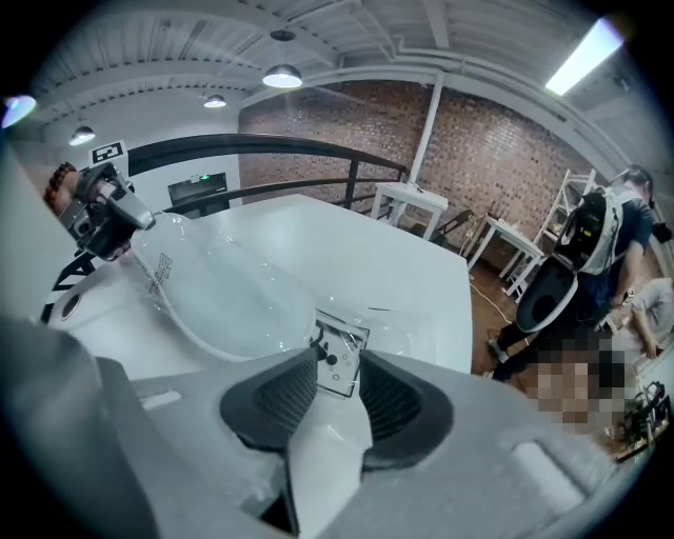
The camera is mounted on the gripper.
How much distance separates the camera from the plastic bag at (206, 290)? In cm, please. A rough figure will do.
17 centimeters
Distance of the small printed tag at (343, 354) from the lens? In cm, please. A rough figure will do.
14 centimeters
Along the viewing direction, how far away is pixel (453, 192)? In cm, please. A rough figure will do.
188 centimeters
